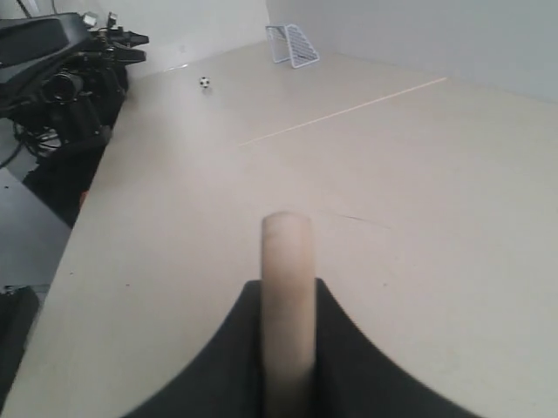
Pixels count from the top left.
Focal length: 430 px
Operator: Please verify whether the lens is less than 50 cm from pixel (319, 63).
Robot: No.
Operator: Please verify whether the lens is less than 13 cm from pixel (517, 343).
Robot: No.
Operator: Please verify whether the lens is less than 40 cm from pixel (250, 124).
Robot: No.
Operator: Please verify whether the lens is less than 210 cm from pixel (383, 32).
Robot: Yes.
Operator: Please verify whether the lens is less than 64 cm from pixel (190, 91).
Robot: No.
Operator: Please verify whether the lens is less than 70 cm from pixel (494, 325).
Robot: Yes.
